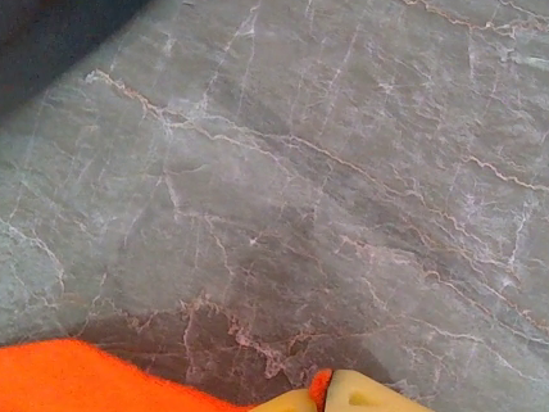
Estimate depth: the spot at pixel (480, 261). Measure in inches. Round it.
7 inches
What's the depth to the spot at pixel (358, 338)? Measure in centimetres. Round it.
16 centimetres
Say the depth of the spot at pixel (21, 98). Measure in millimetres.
161 millimetres
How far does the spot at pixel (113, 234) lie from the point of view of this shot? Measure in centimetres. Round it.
17 centimetres
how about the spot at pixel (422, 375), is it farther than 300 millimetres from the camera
No
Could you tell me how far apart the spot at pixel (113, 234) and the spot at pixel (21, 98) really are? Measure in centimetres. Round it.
5 centimetres
